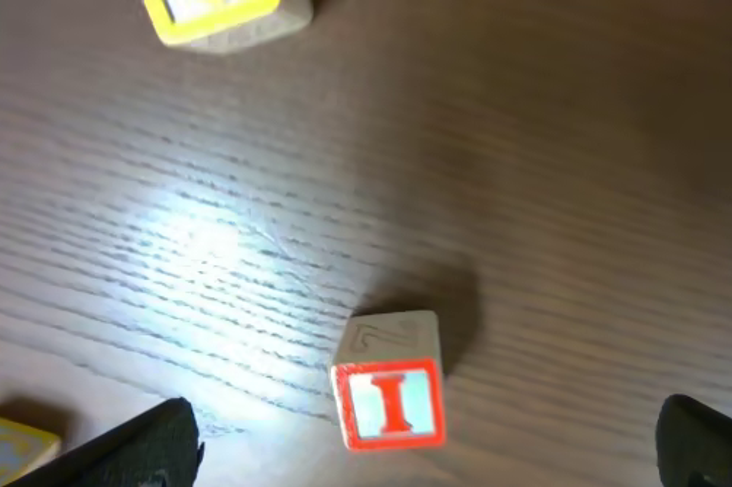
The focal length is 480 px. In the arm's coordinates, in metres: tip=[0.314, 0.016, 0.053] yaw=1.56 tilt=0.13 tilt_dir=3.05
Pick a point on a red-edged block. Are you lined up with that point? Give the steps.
Red-edged block: at (387, 392)
Going straight down, the gripper lands at: (418, 337)
Gap right in the picture ≈ -0.009 m
Gap up in the picture ≈ -0.014 m
Picture right, in the arm's axes = (cos(yaw), sin(yaw)) = (cos(1.56), sin(1.56)) = (0.011, 1.000)
Picture up, in the arm's axes = (-sin(yaw), cos(yaw)) = (-1.000, 0.011)
Move = gap right × picture right + gap up × picture up = -0.009 × (0.011, 1.000) + (-0.014) × (-1.000, 0.011) = (0.014, -0.009) m
New position = tip + move = (0.314, 0.016) + (0.014, -0.009) = (0.328, 0.007) m
Distance to move = √(0.014² + (-0.009)²) = 0.017 m
Lined up (within 0.02 m)? 0.017 < 0.02, so yes
